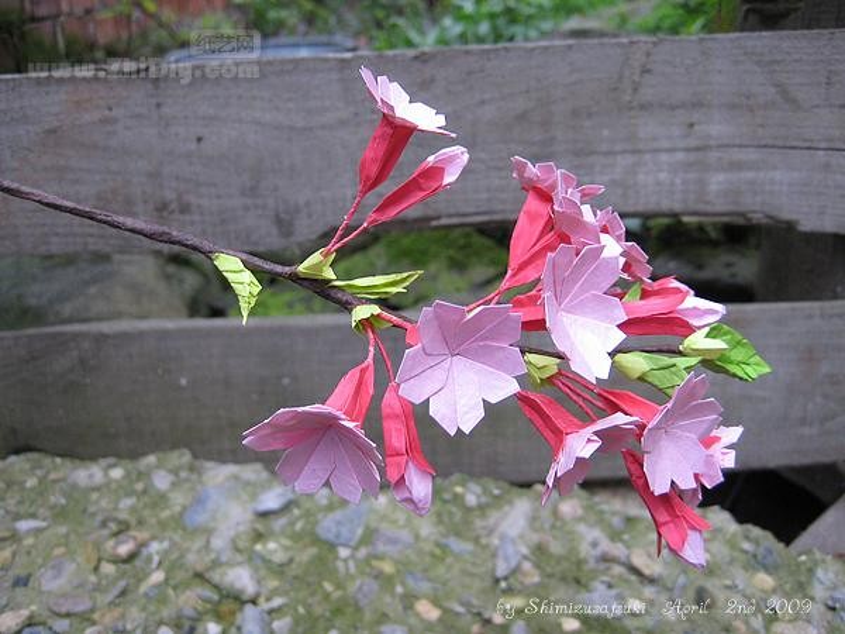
distance between the small stone @ (235, 582) and the green paper leaf @ (378, 285) (centimetres) ... 30.9
viewer distance to the green paper leaf @ (378, 285) (centimetres) ... 39.4
measured distance the origami flower bud @ (404, 454) to point (797, 262) (centimetres) ... 46.3
the pink paper flower @ (326, 440) distance from lens (centimetres) ... 38.0
the small stone @ (235, 582) observed depth (centimetres) ... 64.4
point (795, 86) vs the origami flower bud @ (404, 454) closest ... origami flower bud @ (404, 454)
viewer distance to point (797, 262) (centimetres) ... 77.1
point (262, 228) depth from viewpoint (centimetres) ... 68.8
